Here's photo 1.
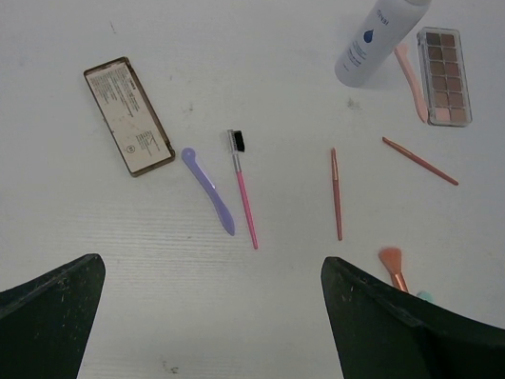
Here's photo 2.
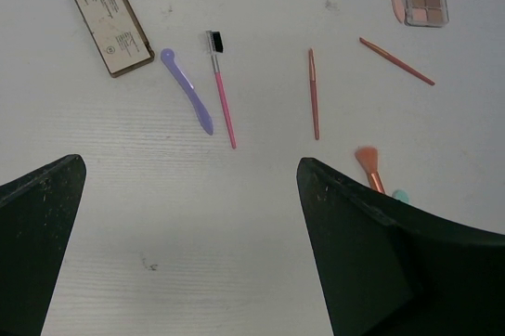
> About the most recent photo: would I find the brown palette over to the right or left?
left
